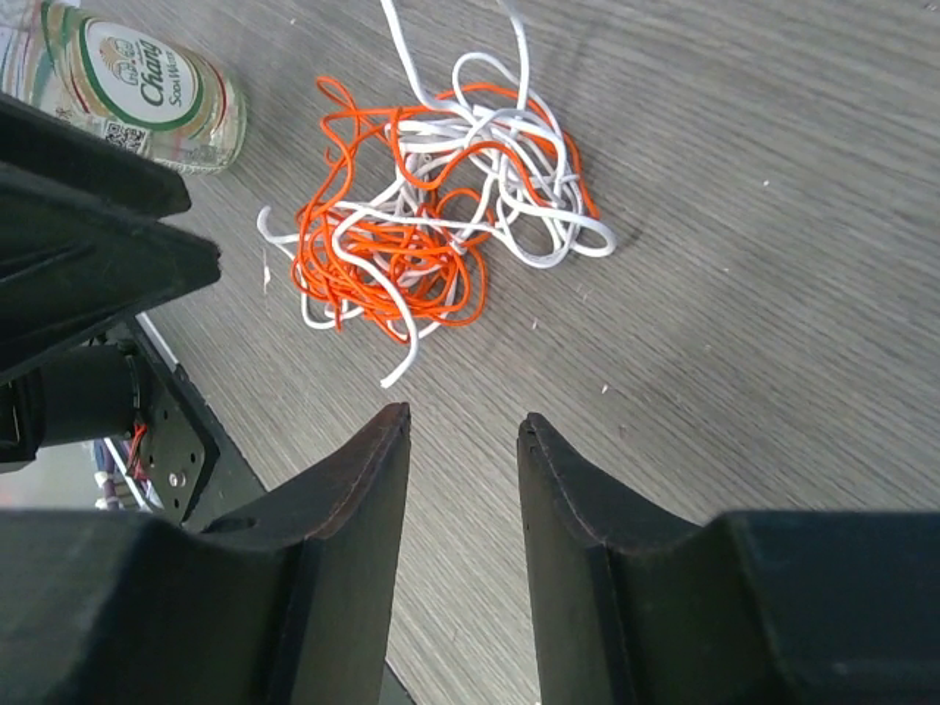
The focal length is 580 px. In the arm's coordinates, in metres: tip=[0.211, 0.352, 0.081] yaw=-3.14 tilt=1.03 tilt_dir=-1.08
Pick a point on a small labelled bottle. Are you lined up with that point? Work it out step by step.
Small labelled bottle: at (128, 87)
Where the gripper would land if it went straight down: (576, 402)
Error right in the image ≈ -0.186 m
Error up in the image ≈ 0.134 m
Image right, in the arm's axes = (cos(yaw), sin(yaw)) = (cos(-3.14), sin(-3.14)) = (-1.000, -0.002)
Image up, in the arm's axes = (-sin(yaw), cos(yaw)) = (0.002, -1.000)
Move = error right × image right + error up × image up = -0.186 × (-1.000, -0.002) + 0.134 × (0.002, -1.000) = (0.186, -0.134) m
Goal = tip + move = (0.211, 0.352) + (0.186, -0.134) = (0.397, 0.218) m
Length of the move = √(0.186² + (-0.134)²) = 0.229 m
Lined up (within 0.02 m)? 0.229 ≥ 0.02, so no
